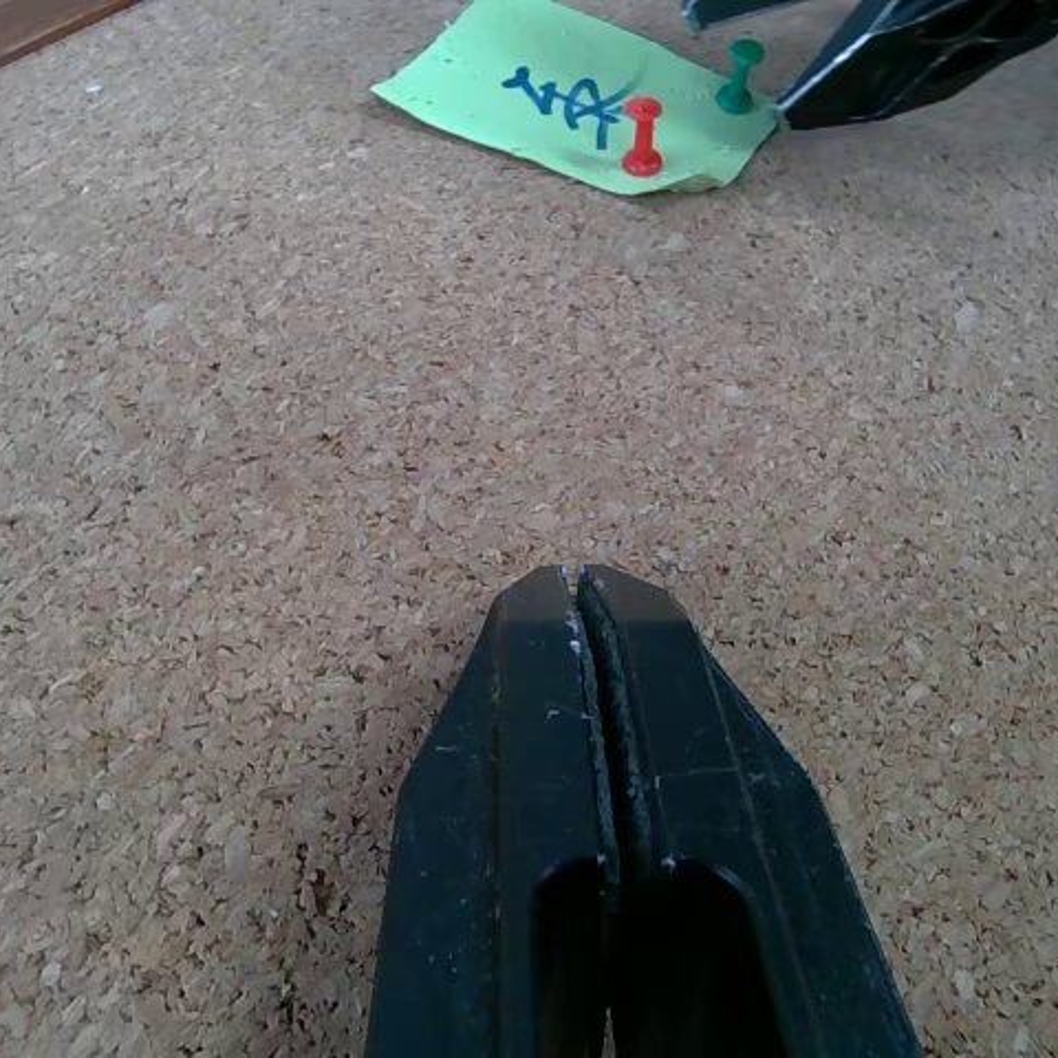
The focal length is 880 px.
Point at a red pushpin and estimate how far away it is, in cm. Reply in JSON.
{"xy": [644, 137], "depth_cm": 16.5}
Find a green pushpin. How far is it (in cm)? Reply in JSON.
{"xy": [737, 76], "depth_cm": 17.5}
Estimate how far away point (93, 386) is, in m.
0.126
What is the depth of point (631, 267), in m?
0.147
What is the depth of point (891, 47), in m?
0.147
